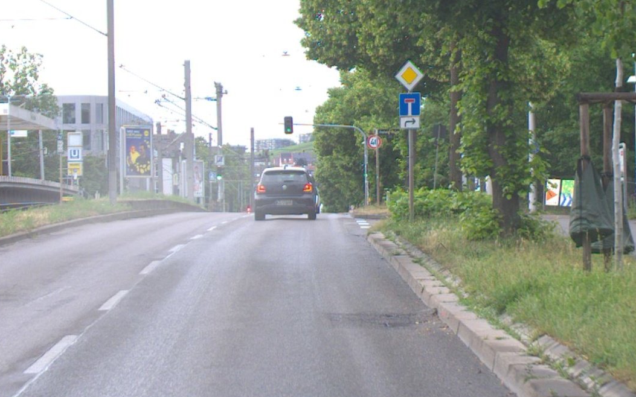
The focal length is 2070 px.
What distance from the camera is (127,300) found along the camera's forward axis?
2126cm

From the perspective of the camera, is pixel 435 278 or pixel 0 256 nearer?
pixel 435 278

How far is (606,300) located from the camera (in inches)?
648

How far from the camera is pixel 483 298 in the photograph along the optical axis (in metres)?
20.0

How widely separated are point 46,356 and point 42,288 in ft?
26.4

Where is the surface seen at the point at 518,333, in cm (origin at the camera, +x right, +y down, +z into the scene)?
(157, 105, 1627)

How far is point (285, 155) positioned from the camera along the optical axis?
2169 inches

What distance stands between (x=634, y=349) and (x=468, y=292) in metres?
7.78

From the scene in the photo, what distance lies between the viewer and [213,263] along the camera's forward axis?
2825cm

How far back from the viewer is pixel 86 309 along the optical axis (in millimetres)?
20347

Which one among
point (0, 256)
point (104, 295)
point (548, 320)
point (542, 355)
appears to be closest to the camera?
point (542, 355)

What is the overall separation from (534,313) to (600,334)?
2.23 meters

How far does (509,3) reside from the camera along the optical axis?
28.5 m

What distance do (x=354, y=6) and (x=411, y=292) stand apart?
38.5 meters

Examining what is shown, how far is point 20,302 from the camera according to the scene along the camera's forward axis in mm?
21416

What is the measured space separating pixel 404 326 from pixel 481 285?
2.54 metres

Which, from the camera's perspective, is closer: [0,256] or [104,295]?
[104,295]

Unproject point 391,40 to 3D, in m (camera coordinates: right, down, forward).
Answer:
(2.12, -4.51, 59.62)

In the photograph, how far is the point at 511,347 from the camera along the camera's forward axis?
15.2 m

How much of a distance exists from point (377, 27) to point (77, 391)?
4744cm

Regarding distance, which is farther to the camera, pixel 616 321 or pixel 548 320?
pixel 548 320

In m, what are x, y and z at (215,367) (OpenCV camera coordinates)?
(-0.73, 1.20, 14.76)

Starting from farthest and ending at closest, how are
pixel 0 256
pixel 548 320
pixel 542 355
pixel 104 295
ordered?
1. pixel 0 256
2. pixel 104 295
3. pixel 548 320
4. pixel 542 355
